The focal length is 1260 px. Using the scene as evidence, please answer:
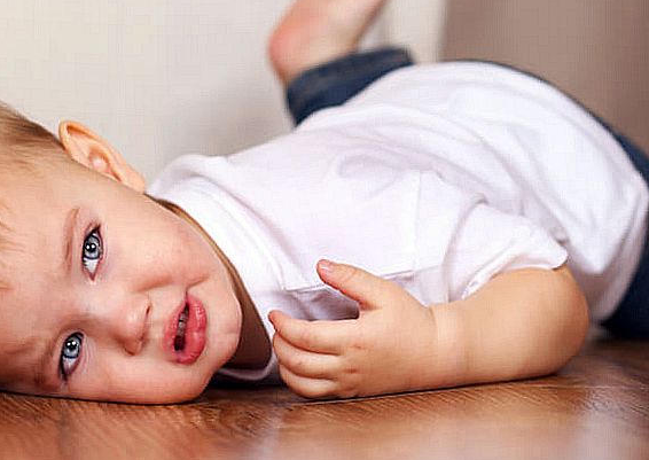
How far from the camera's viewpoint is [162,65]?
134 centimetres

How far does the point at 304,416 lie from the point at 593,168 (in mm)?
446

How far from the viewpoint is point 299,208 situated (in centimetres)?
85

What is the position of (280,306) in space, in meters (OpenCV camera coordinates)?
(-0.03, 0.05, 0.84)

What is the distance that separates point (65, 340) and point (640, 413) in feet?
1.11

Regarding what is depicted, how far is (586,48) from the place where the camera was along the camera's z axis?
2.26 metres

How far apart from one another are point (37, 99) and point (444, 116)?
46cm

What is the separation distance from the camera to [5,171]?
2.53ft

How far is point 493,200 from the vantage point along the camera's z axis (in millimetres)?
953

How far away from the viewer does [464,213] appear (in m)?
0.85

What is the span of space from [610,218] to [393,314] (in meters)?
0.34

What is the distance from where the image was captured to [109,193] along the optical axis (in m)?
0.79

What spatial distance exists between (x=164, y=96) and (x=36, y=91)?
0.14 meters

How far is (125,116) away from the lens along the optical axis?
132 cm

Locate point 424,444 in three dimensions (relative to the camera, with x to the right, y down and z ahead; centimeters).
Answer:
(5, 10, 60)

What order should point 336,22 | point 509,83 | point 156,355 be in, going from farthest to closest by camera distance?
point 336,22 → point 509,83 → point 156,355

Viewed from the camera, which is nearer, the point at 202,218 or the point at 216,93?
the point at 202,218

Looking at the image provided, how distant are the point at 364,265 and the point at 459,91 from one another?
31cm

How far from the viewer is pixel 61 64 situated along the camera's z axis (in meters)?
1.30

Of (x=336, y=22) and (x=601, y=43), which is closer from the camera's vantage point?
(x=336, y=22)

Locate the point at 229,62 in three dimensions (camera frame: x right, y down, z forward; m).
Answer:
(-0.10, -0.18, 1.39)

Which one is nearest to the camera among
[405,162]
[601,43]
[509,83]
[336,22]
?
[405,162]

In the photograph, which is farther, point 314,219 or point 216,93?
point 216,93
